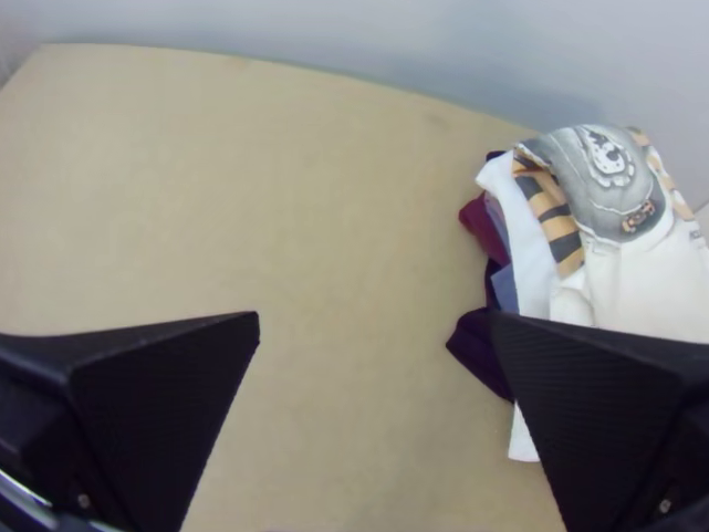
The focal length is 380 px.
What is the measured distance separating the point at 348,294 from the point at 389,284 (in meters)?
0.04

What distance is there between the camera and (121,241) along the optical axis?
0.37 metres

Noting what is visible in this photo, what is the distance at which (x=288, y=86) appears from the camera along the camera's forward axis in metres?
0.47

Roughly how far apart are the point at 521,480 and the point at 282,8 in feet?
2.10

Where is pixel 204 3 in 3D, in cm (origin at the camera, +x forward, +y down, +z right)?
(44.9, -39.3, -24.2)

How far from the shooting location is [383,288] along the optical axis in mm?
367

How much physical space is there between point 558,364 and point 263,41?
0.59 m

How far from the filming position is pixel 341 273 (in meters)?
0.37

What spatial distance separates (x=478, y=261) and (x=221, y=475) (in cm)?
32.9

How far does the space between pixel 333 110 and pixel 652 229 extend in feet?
1.26

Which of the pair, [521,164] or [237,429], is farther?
[237,429]

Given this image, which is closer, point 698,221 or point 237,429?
point 237,429

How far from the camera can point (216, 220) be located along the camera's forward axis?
1.271 feet

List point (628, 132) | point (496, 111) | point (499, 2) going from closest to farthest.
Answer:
point (628, 132)
point (499, 2)
point (496, 111)

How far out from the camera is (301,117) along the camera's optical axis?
44.4 cm

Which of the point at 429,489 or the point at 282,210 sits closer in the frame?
the point at 429,489

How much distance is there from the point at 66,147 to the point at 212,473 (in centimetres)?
47.9

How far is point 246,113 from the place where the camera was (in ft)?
1.46

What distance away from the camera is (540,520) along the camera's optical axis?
0.28 meters

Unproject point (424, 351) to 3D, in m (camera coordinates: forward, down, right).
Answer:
(0.345, 0.080, 0.064)

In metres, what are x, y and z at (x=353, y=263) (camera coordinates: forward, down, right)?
(0.375, -0.002, -0.001)

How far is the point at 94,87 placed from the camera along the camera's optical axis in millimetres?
468

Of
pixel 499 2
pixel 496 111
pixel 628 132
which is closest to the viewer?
pixel 628 132
